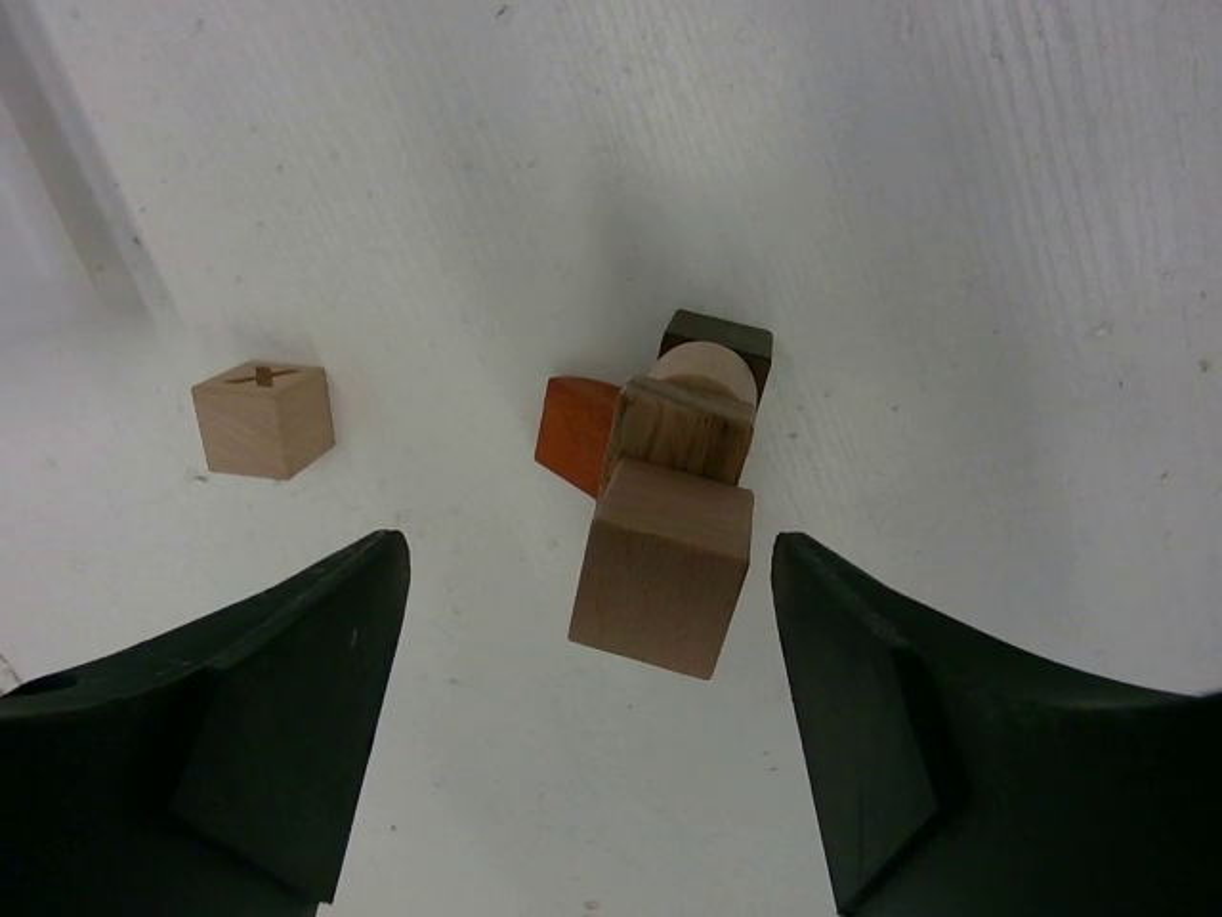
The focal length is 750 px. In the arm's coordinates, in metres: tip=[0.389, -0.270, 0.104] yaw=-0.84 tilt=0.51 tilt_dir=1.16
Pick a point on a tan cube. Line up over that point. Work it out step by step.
Tan cube: at (264, 411)
Spot straight below the gripper: (582, 586)
Offset right in the image ≈ -0.122 m
Offset up in the image ≈ 0.006 m
Image right, in the arm's axes = (cos(yaw), sin(yaw)) = (cos(-0.84), sin(-0.84)) = (0.667, -0.745)
Image up, in the arm's axes = (-sin(yaw), cos(yaw)) = (0.745, 0.667)
Move = offset right * image right + offset up * image up = -0.122 * (0.667, -0.745) + 0.006 * (0.745, 0.667) = (-0.077, 0.095) m
Goal = tip + move = (0.389, -0.270) + (-0.077, 0.095) = (0.312, -0.175) m
Distance to move = sqrt((-0.077)^2 + 0.095^2) = 0.122 m
Lined up to begin with (within 0.02 m)? 0.122 >= 0.02, so no
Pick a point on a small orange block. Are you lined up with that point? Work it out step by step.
Small orange block: at (579, 405)
Spot straight below the gripper: (582, 586)
Offset right in the image ≈ -0.024 m
Offset up in the image ≈ 0.011 m
Image right, in the arm's axes = (cos(yaw), sin(yaw)) = (cos(-0.84), sin(-0.84)) = (0.667, -0.745)
Image up, in the arm's axes = (-sin(yaw), cos(yaw)) = (0.745, 0.667)
Move = offset right * image right + offset up * image up = -0.024 * (0.667, -0.745) + 0.011 * (0.745, 0.667) = (-0.008, 0.025) m
Goal = tip + move = (0.389, -0.270) + (-0.008, 0.025) = (0.381, -0.245) m
Distance to move = sqrt((-0.008)^2 + 0.025^2) = 0.026 m
Lined up (within 0.02 m)? 0.026 >= 0.02, so no
